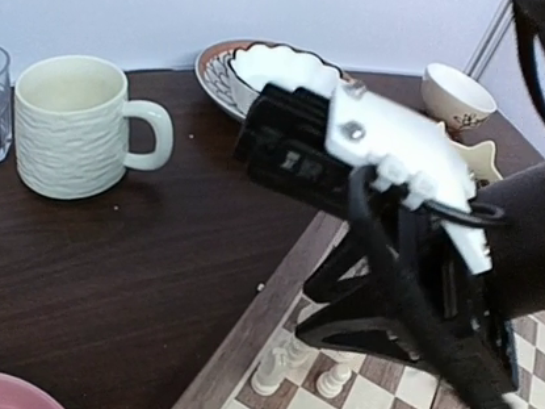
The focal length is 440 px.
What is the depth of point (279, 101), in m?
0.124
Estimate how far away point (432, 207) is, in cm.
13.3
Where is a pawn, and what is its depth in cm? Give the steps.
Position in the image: (335, 378)
Endpoints: (320, 394), (349, 365)
Size in the image = √((349 − 320)² + (394 − 365)²) = 41 px
True size ≈ 2.6 cm
Distance from the camera = focal length × true size / size in the image = 440 × 2.6 / 41 = 27.9 cm
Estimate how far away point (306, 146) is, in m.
0.126
